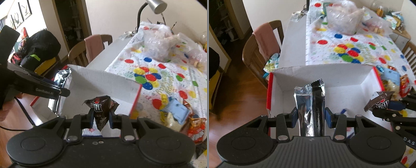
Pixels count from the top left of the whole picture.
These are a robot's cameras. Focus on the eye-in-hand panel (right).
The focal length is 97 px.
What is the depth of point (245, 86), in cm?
115.0
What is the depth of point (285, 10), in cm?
67.4
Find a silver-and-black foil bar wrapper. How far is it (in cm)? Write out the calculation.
Position in the image: (311, 107)
Endpoints: (296, 107), (325, 107)
Apparent size = 325 - 296 = 29 px
Physical size ≈ 3.9 cm
Depth = focal length × physical size / apparent size = 97 × 3.9 / 29 = 13.0 cm
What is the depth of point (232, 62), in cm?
141.6
